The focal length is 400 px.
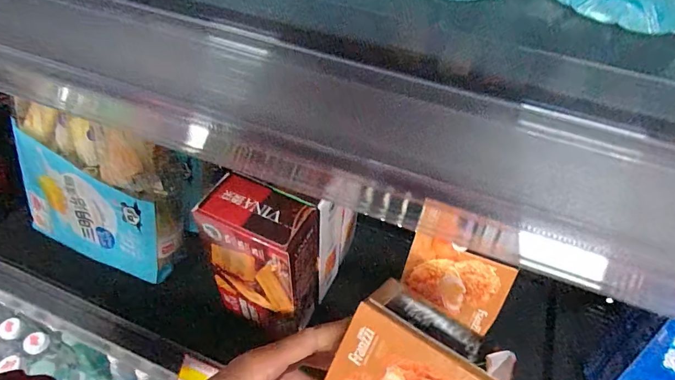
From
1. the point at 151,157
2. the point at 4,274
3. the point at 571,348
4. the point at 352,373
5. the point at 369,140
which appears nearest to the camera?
the point at 369,140

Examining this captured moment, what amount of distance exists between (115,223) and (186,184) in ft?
0.277

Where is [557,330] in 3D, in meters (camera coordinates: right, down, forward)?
(0.266, 0.169, 0.476)

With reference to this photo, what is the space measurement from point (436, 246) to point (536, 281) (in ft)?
0.579

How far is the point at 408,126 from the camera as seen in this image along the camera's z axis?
11.5 centimetres

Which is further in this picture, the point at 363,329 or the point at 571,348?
the point at 571,348

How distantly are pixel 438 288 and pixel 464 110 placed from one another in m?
0.361

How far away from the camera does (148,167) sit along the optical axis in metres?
0.415

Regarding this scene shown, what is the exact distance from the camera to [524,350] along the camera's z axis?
484mm

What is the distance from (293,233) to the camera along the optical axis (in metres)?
0.319

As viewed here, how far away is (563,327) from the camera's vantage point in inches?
18.66

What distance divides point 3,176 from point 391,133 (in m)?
0.581

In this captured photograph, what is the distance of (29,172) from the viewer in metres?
0.466

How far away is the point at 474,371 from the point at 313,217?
166mm

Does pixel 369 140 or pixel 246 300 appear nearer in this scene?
pixel 369 140

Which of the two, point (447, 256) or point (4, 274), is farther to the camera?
point (4, 274)

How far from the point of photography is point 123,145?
39.1cm

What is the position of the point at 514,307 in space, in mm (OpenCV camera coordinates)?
(225, 149, 505)

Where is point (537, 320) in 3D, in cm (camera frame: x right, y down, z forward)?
(24.7, 16.1, 48.9)

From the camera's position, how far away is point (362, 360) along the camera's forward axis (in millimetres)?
280

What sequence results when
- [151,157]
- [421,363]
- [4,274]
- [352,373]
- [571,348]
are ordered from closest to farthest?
[421,363] → [352,373] → [151,157] → [571,348] → [4,274]

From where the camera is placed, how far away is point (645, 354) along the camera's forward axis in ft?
1.168

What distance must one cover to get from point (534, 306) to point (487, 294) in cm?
12.2
